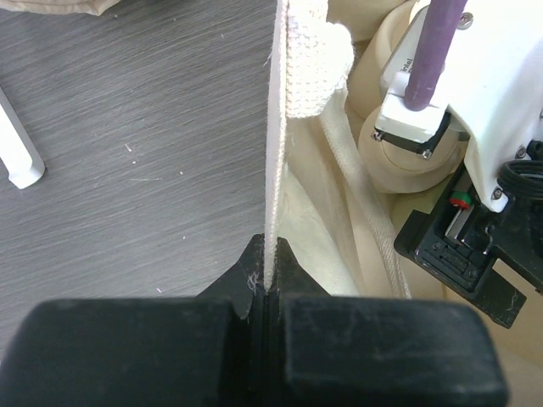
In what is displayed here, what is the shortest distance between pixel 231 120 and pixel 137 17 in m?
0.154

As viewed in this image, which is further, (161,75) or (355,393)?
(161,75)

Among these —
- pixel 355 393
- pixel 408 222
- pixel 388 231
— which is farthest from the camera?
pixel 388 231

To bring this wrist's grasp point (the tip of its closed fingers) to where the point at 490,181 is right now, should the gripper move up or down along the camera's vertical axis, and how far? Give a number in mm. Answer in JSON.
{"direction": "up", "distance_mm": 27}

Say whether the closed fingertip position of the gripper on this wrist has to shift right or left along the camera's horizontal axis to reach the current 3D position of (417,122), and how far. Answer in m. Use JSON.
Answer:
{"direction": "right", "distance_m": 0.056}

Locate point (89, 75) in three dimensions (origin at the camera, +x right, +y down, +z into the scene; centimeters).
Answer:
(-20.4, -14.5, 36.9)

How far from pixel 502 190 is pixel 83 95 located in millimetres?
404

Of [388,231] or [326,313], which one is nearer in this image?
[326,313]

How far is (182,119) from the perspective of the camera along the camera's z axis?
36.7 cm

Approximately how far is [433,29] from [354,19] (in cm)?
16.8

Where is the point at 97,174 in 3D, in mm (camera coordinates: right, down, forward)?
(-199, -35, 377)

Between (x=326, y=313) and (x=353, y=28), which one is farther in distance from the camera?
(x=353, y=28)

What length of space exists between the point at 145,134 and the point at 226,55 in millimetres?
125

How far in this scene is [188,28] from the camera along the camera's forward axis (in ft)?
1.178

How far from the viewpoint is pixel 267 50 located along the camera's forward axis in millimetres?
356

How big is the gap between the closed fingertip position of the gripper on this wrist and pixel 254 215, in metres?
0.222

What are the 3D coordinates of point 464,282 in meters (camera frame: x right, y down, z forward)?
(0.095, 0.039, 0.163)

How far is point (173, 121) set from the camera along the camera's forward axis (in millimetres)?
368

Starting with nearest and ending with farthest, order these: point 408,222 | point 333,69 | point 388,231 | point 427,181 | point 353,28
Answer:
point 333,69 → point 408,222 → point 427,181 → point 353,28 → point 388,231

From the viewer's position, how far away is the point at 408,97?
11.9 cm

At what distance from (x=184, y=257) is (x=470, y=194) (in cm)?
30.5

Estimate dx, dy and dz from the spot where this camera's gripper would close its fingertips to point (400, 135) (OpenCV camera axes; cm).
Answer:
(5.4, -4.5, -1.7)

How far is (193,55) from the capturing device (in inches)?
14.21

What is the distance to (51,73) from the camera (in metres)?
0.371

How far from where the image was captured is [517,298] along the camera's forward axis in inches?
7.36

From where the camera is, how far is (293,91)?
0.084m

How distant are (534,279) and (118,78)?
1.324 ft
